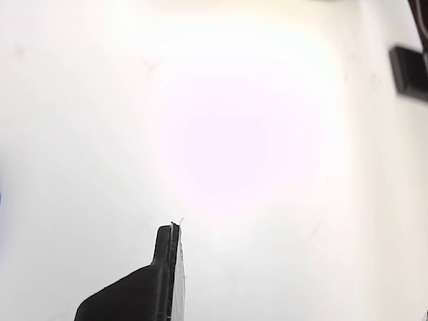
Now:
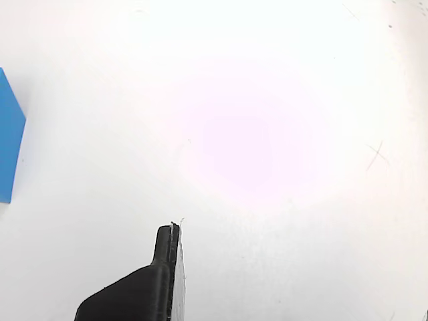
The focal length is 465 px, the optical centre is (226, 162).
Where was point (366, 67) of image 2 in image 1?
[314, 153]
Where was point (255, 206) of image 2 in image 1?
[201, 288]
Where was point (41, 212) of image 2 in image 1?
[18, 282]
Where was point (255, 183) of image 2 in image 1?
[202, 267]
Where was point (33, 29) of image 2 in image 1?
[6, 99]
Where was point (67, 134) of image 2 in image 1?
[39, 213]
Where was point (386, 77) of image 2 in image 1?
[333, 163]
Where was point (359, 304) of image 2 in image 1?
out of view
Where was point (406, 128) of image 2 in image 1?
[345, 215]
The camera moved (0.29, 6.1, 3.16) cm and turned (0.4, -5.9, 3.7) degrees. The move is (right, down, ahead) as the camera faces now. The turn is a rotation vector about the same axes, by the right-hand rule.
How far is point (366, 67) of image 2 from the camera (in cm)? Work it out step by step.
Same point in image 1: (314, 153)
Lens distortion: too large to triangulate
Depth by eye ≈ 32.2 cm
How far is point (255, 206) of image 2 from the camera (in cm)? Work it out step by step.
Same point in image 1: (201, 288)
Lens distortion: too large to triangulate
Depth by eye ≈ 26.8 cm
